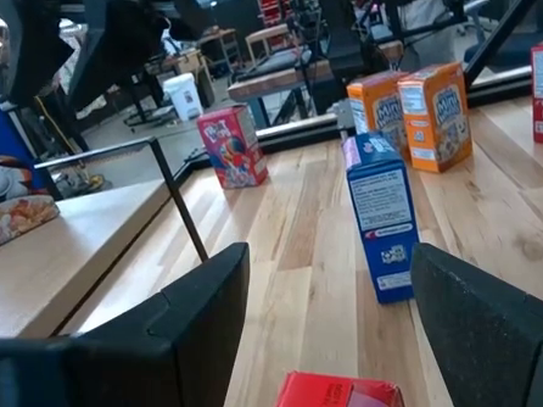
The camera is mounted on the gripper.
[request] If the orange cereal box at <434, 96> were nudged away from the picture's centre line, which way would it travel, left or right?
[reply] Right
[request] Which side of the image has the orange cereal box at <434, 96> in it, left or right?
[reply] Right
[request] For someone standing in front of the camera and facing it, is the blue box at <376, 176> to their right or left?
[reply] Left
